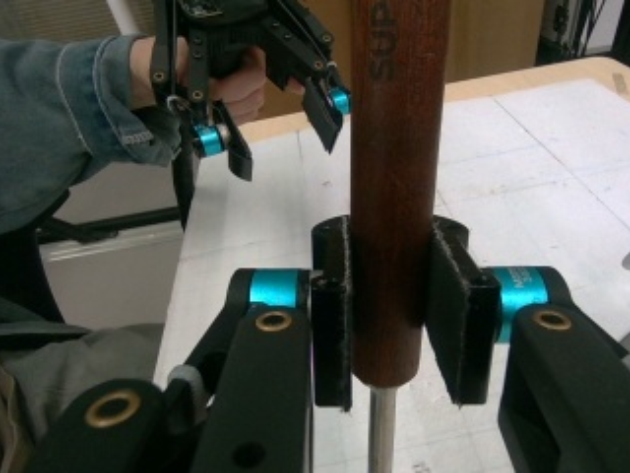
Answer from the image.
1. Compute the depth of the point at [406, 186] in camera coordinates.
The depth is 8.3 centimetres.
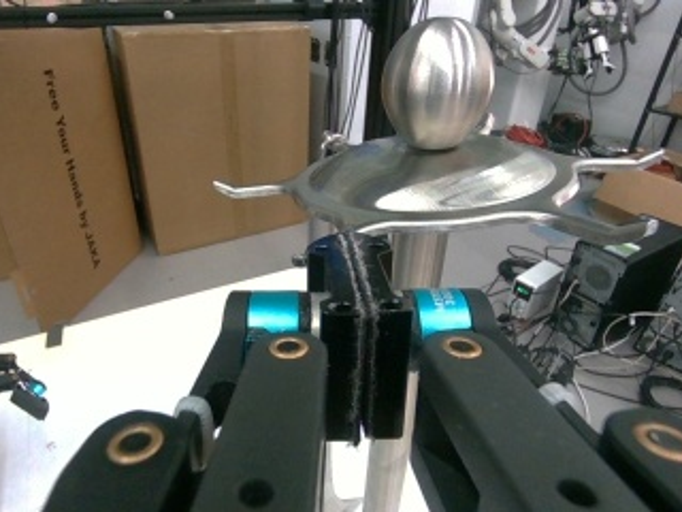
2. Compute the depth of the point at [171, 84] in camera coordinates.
The depth is 162.6 centimetres.
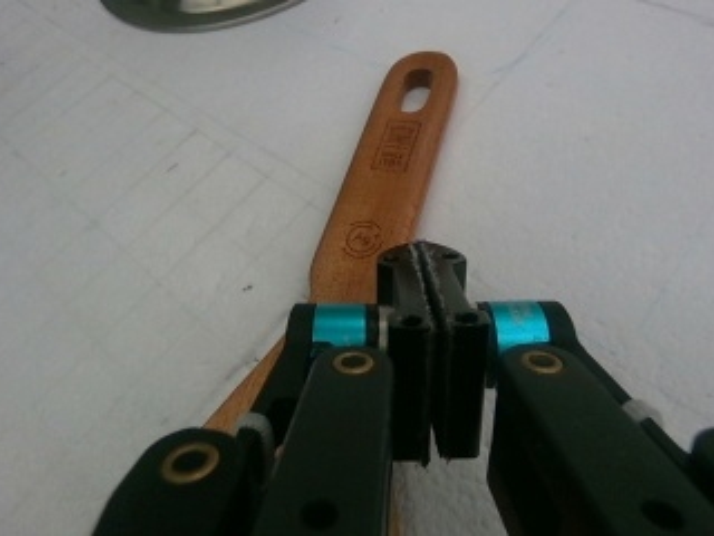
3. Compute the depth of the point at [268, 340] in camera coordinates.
The depth is 13.1 centimetres.
